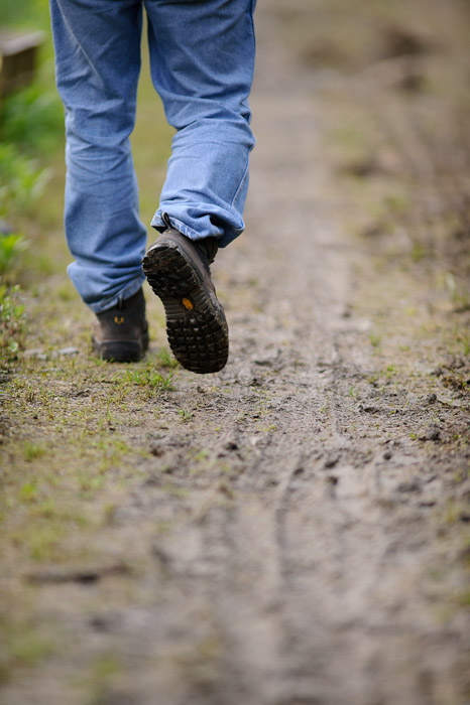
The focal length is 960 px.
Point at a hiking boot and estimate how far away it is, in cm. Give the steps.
Position in the image: (189, 299)
Edges: (166, 217), (209, 372)
Apparent size = √((209 - 166)² + (372 - 217)²) = 161 px
Physical size ≈ 28.0 cm
Distance from the camera = focal length × physical size / apparent size = 960 × 28.0 / 161 = 167.0 cm
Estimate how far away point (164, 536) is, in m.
1.41
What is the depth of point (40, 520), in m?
1.43
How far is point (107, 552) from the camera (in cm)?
138.1
